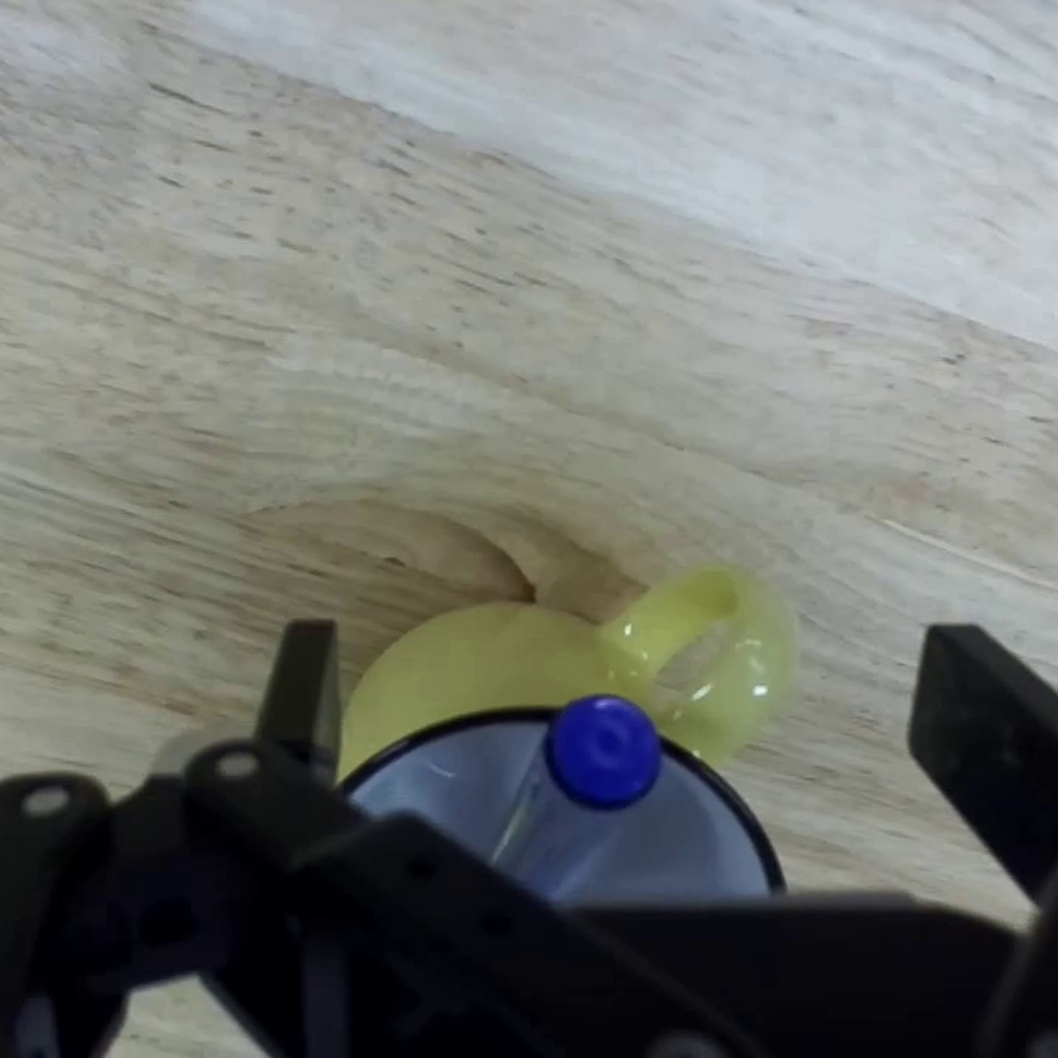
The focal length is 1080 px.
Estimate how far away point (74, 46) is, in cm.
24.5
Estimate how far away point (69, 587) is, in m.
0.276
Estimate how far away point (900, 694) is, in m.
0.283
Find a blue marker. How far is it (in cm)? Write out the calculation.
Pixel: (607, 753)
Opposite edges: (529, 770), (615, 812)
Apparent size = √((615 - 529)² + (812 - 770)²) = 96 px
True size ≈ 1.6 cm
Distance = focal length · true size / apparent size = 1080 · 1.6 / 96 = 18.0 cm
